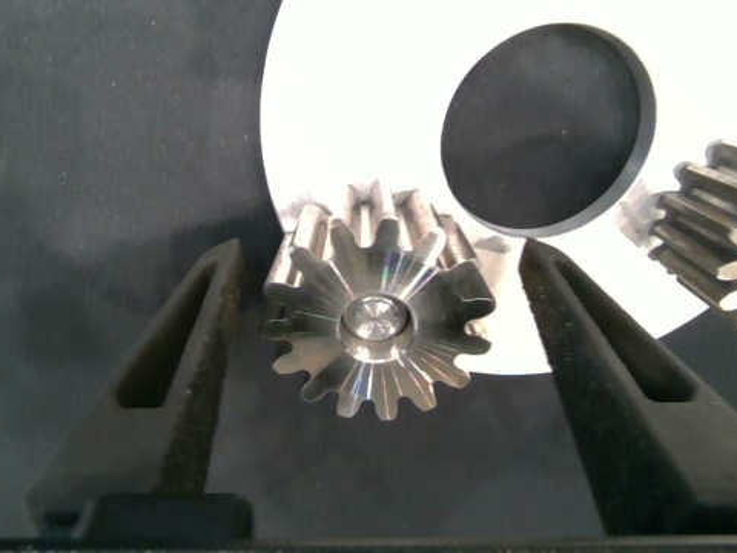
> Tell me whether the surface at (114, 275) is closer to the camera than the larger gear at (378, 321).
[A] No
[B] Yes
[A] No
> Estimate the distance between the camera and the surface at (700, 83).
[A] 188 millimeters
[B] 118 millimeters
[B] 118 millimeters
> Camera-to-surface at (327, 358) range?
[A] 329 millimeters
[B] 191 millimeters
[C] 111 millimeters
[C] 111 millimeters
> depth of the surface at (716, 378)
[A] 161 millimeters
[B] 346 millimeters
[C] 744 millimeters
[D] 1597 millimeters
[A] 161 millimeters
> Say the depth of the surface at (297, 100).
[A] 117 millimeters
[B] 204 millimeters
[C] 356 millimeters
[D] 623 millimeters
[A] 117 millimeters
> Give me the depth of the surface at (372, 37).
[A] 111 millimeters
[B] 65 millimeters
[A] 111 millimeters
